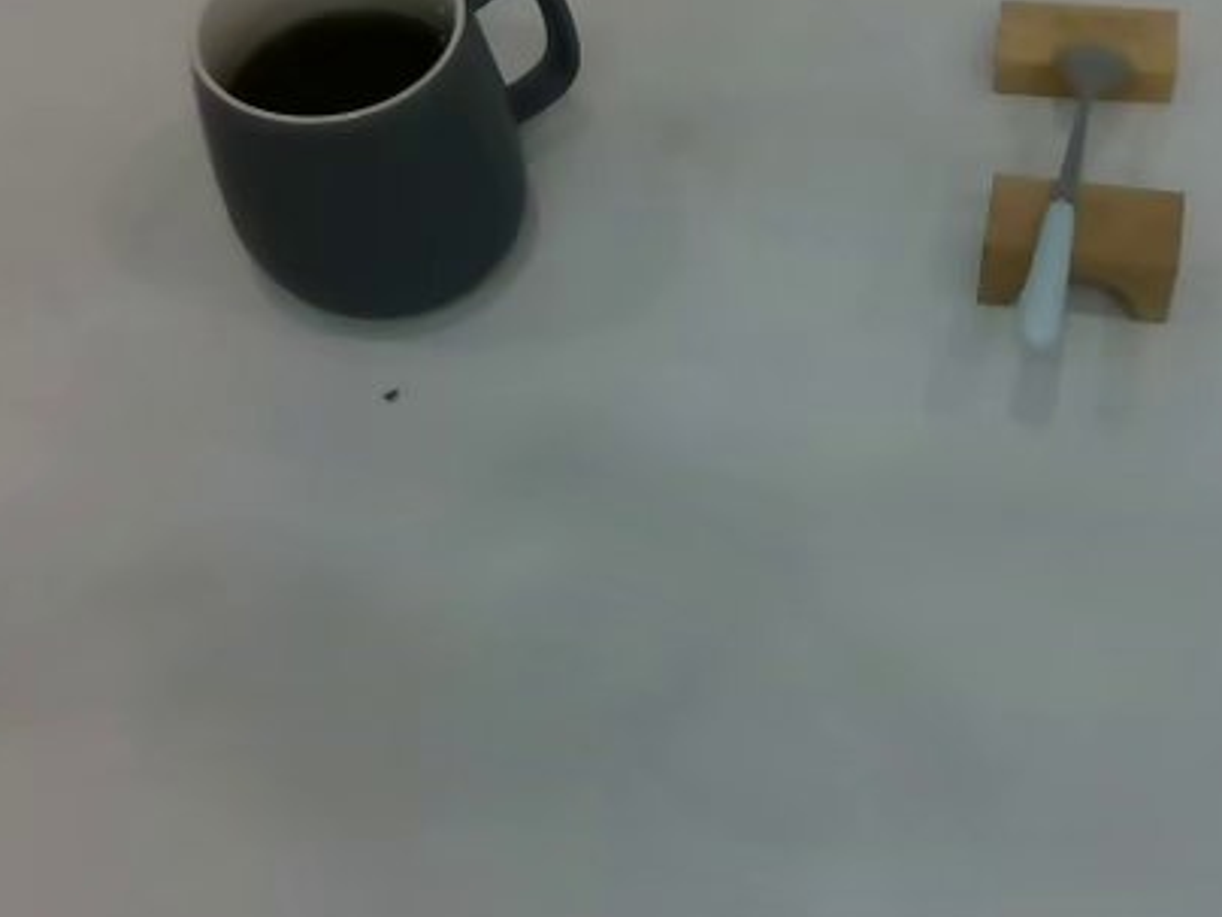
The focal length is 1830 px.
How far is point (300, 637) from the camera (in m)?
0.536
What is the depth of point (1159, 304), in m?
0.583
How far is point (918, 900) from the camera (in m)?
0.494
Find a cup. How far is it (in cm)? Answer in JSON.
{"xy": [370, 192], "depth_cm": 54.1}
